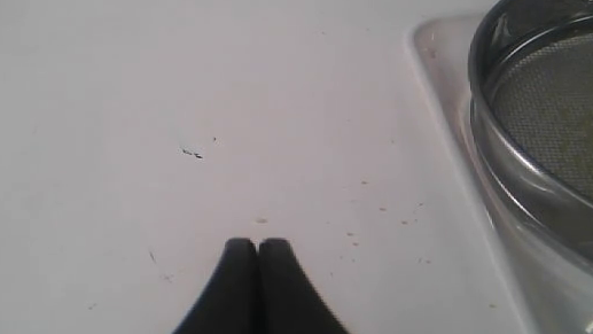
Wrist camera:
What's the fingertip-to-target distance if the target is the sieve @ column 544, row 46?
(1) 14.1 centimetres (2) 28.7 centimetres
2
